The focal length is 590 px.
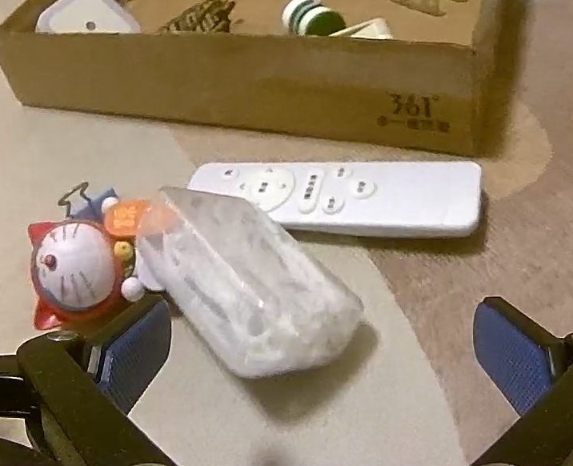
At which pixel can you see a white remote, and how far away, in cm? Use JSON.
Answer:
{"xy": [340, 197], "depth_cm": 27.2}

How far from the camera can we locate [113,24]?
0.407 meters

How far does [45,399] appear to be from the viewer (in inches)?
3.04

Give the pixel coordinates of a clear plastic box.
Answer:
(256, 289)

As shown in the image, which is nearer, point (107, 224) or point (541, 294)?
point (541, 294)

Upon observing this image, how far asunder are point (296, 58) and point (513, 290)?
151 millimetres

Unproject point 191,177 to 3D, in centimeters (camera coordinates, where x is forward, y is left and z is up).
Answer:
(32.8, 5.2, 3.0)

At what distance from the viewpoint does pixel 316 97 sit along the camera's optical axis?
30.3 cm

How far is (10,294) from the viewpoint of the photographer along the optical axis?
0.972 feet

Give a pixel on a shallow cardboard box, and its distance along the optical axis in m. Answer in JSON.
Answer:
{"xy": [260, 89], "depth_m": 0.313}

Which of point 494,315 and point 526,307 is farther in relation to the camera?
point 526,307

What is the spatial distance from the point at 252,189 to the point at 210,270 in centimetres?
7.9

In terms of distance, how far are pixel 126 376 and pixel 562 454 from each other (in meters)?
0.073

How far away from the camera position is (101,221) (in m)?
0.292

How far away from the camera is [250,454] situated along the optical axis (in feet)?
0.714

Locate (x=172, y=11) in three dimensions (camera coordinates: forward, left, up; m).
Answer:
(0.473, 0.098, 0.183)

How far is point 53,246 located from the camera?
24.8 cm

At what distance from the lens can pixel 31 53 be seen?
0.368 meters

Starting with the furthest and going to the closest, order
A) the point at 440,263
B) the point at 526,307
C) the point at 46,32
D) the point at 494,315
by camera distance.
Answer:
1. the point at 46,32
2. the point at 440,263
3. the point at 526,307
4. the point at 494,315

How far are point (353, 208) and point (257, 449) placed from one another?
114 millimetres
